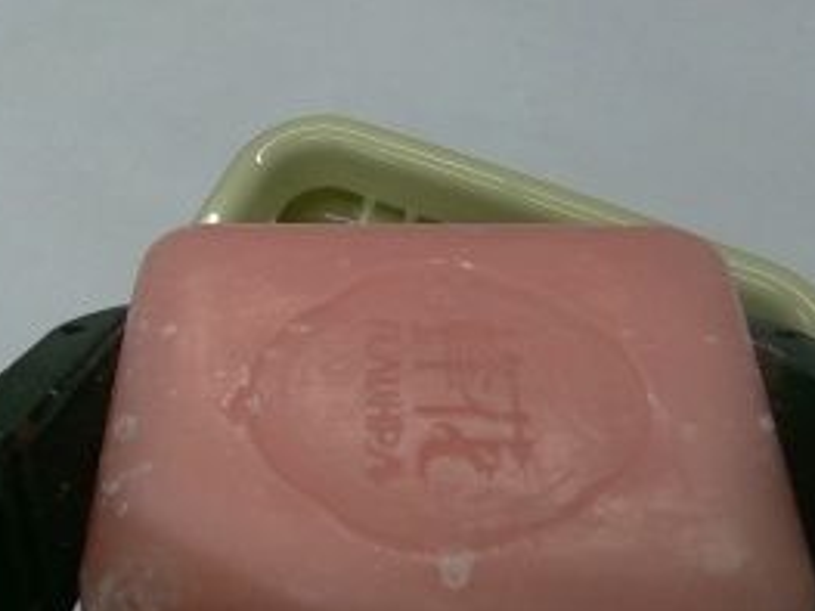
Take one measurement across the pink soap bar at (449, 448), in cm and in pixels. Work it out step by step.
True size ≈ 7.3 cm
Edges: (103, 448), (779, 448)
Size in pixels = 779 − 103 = 676 px
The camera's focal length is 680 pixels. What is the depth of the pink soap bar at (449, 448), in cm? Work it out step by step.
Depth = focal length × true size ÷ size in pixels = 680 × 7.3 ÷ 676 = 7.3 cm
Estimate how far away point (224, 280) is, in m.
0.08
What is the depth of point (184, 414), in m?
0.07
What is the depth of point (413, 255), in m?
0.08
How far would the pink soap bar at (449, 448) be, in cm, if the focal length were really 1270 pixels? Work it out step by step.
Depth = focal length × true size ÷ size in pixels = 1270 × 7.3 ÷ 676 = 13.7 cm
